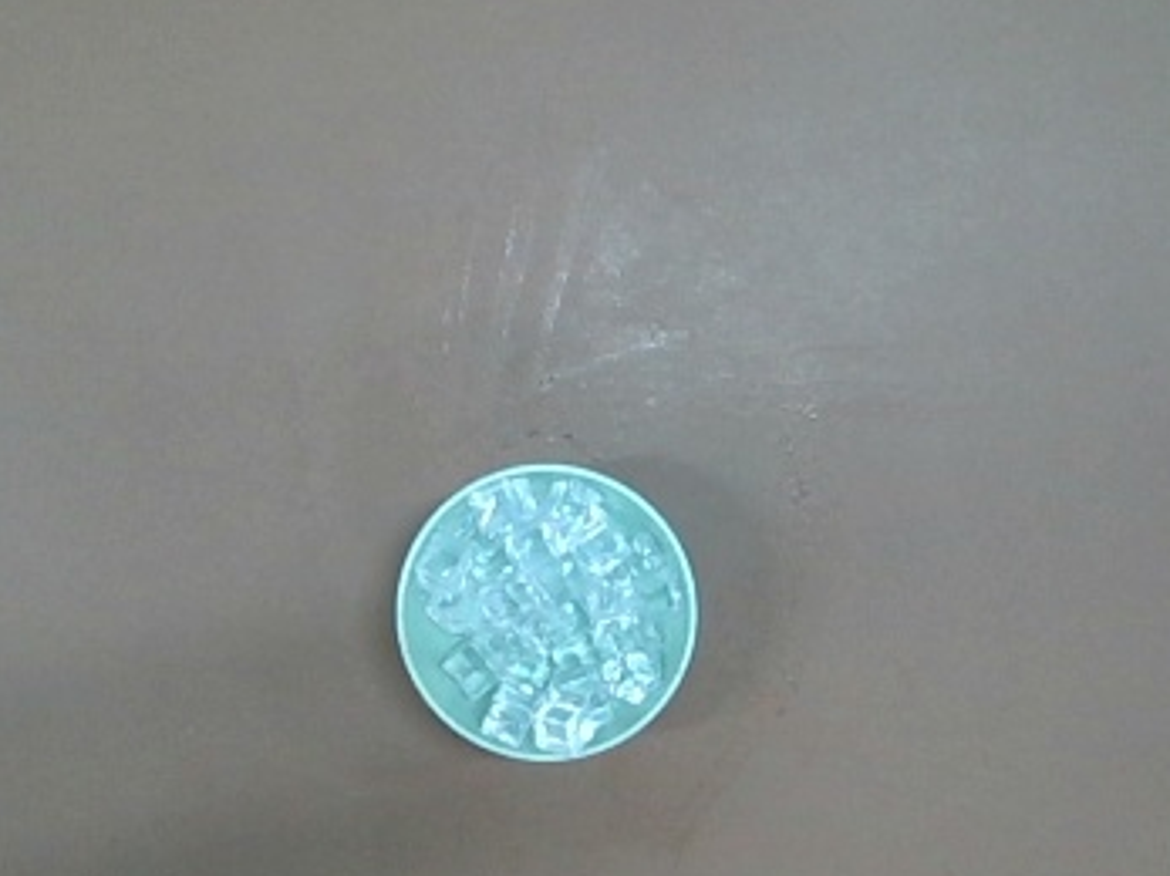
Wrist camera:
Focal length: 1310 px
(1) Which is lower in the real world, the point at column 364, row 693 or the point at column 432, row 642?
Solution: The point at column 364, row 693.
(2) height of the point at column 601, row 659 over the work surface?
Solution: Roughly 3.7 centimetres.
